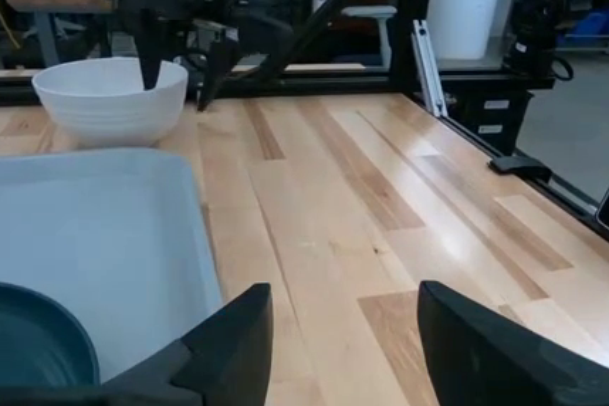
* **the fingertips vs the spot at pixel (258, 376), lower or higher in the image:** higher
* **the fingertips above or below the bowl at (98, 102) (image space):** below
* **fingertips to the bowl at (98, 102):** 0.41 m
